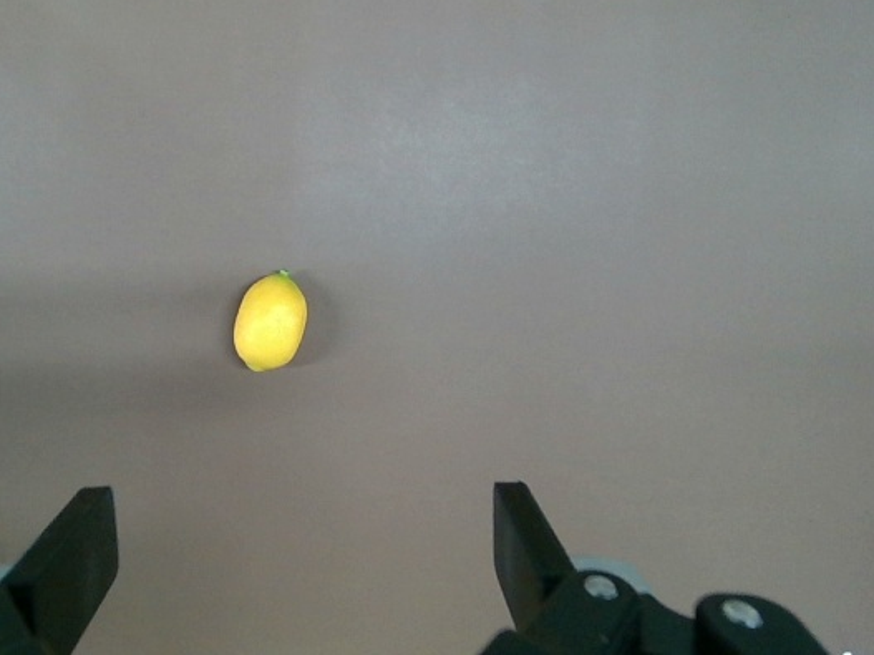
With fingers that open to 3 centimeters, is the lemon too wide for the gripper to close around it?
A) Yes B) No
A)
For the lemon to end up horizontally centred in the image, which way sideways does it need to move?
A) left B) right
B)
